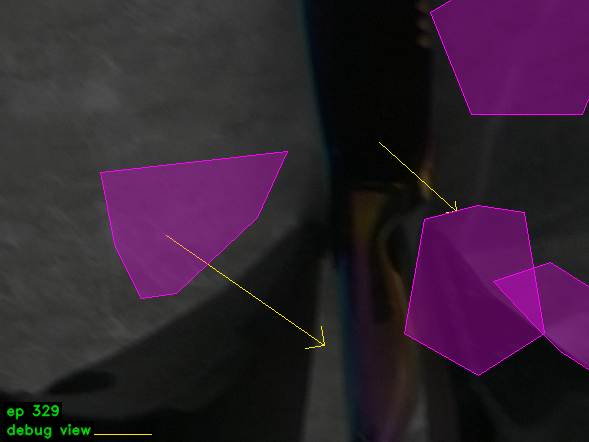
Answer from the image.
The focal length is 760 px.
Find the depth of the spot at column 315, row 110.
0.130 m.

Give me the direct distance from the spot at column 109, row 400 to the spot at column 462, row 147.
0.082 m.

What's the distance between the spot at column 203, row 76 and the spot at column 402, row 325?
0.067 m.

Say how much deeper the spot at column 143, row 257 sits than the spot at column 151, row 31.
0.041 m.

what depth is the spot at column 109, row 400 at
0.069 m.

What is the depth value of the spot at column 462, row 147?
0.131 m.

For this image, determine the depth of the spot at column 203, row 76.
0.128 m.

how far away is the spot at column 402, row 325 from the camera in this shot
0.160 m.

